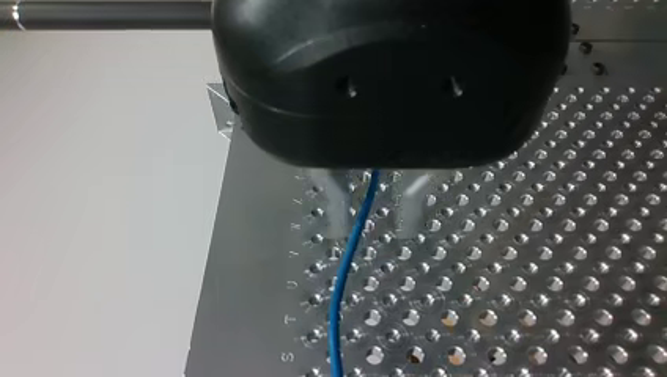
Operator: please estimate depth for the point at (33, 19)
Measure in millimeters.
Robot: 499 mm
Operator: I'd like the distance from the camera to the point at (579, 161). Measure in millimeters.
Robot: 322 mm
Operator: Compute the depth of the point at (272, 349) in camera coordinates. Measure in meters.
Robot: 0.239 m
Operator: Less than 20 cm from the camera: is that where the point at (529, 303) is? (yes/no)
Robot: no
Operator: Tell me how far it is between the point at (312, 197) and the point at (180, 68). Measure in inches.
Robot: 8.2 in
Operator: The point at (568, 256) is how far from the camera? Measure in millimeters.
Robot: 273 mm
